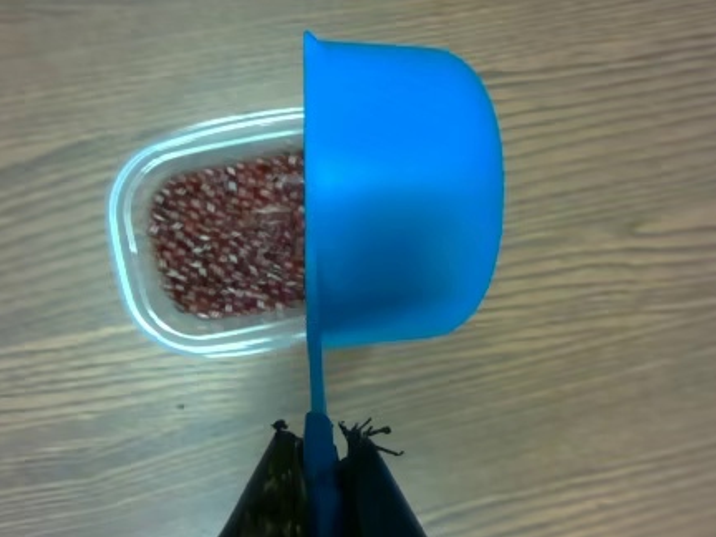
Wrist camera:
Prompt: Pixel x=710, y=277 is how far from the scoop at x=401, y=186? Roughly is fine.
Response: Roughly 15 inches.

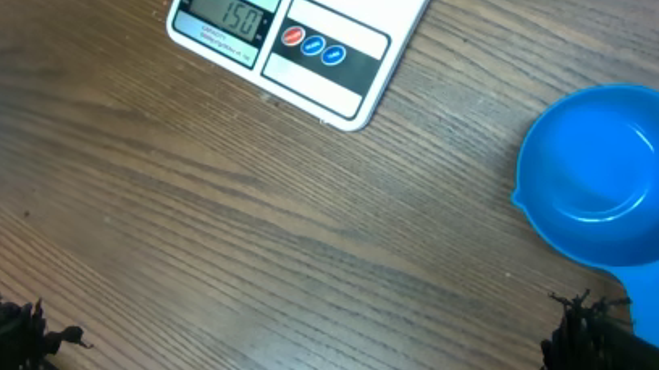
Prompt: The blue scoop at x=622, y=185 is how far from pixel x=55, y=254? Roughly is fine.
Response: Roughly 15 inches.

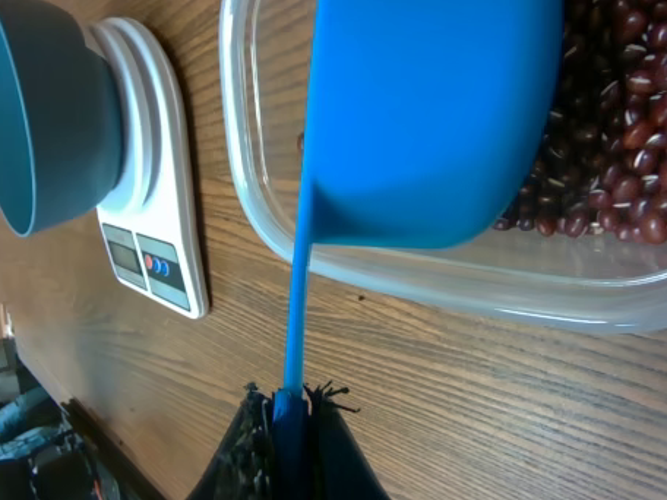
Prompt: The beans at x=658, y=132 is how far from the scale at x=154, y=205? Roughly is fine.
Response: Roughly 12 inches.

